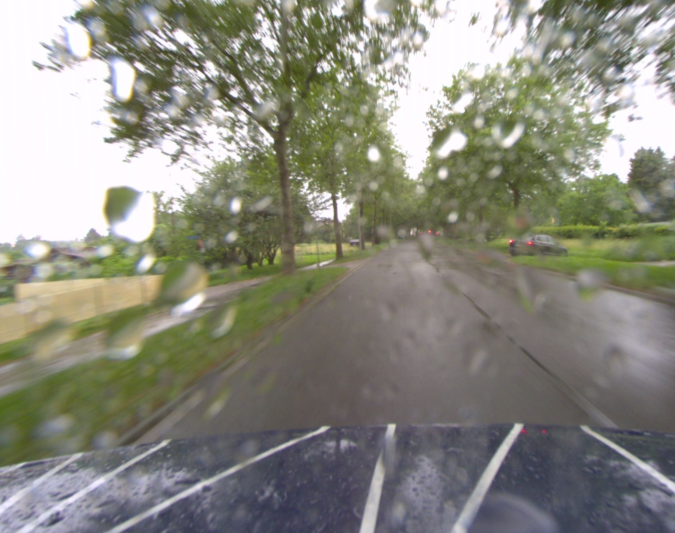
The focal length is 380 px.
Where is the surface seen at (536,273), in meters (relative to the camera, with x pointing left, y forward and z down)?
(-7.71, 13.56, 0.29)

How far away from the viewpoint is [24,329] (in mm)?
12432

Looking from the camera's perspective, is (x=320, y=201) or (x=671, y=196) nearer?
(x=320, y=201)

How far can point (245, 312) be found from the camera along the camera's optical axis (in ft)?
28.8

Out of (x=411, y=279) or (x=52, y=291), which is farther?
(x=52, y=291)

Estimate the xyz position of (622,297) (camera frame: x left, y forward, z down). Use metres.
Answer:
(-6.92, 8.25, 0.78)

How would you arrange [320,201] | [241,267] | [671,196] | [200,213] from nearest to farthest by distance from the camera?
1. [200,213]
2. [320,201]
3. [241,267]
4. [671,196]

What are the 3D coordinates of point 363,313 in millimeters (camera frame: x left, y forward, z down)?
(-629, 8278, 999)

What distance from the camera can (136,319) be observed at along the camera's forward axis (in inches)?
638

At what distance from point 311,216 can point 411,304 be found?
3095 cm

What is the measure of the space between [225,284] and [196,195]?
710 cm

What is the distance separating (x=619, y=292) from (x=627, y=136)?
2453cm

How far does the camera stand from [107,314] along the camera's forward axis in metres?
15.5

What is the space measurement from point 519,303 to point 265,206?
27.1 metres

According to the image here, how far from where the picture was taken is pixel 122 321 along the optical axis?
15.9 m

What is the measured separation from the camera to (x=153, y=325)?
1453 cm

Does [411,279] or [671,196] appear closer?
[411,279]

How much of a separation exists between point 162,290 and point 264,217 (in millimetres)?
16324

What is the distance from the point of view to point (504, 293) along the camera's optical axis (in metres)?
9.63

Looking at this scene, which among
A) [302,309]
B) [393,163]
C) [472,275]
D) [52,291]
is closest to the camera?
[302,309]

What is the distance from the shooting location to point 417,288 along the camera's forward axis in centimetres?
1122

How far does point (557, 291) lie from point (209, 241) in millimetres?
24732

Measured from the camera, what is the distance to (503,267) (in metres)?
16.5
